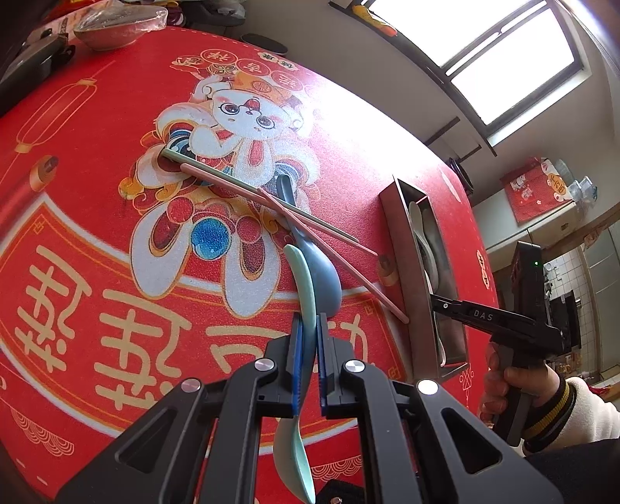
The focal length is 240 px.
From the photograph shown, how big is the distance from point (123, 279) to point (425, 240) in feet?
1.262

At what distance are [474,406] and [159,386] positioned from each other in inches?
19.29

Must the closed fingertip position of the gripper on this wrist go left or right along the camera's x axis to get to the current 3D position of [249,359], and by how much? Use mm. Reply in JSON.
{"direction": "left", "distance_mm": 44}

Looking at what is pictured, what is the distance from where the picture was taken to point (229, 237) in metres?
0.198

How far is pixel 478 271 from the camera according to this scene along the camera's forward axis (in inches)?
19.22

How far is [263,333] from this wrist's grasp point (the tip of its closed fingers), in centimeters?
6.7

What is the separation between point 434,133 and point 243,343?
1682mm

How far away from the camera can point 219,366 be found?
154mm

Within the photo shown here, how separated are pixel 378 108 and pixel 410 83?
0.261 meters

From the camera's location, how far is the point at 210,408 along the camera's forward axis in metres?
0.064

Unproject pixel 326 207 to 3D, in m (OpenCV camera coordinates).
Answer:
(0.022, -0.059, 0.275)

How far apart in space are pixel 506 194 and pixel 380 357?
6.648ft

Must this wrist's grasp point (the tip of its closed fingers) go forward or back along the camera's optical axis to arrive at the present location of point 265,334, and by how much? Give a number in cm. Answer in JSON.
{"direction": "forward", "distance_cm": 5.2}

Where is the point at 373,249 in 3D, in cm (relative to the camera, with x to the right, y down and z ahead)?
(8.2, -1.1, 29.1)

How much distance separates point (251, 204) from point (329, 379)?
0.603ft

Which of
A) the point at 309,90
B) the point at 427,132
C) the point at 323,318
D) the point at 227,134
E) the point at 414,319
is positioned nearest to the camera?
the point at 323,318

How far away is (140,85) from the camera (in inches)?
7.75

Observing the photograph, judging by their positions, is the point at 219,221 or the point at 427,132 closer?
the point at 219,221

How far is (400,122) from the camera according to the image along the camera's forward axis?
4.075 feet

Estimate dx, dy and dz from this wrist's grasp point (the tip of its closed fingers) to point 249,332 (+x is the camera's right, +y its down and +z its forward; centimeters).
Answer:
(-4.5, 2.3, 4.6)

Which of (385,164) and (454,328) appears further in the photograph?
(385,164)

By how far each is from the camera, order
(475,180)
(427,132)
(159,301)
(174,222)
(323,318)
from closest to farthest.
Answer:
1. (323,318)
2. (159,301)
3. (174,222)
4. (427,132)
5. (475,180)

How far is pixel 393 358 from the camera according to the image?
0.241 metres

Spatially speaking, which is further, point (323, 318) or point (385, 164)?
point (385, 164)

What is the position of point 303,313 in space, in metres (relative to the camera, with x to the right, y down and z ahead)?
(-0.002, 0.027, 0.115)

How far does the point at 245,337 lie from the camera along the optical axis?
173 mm

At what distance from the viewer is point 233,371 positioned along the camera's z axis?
157 mm
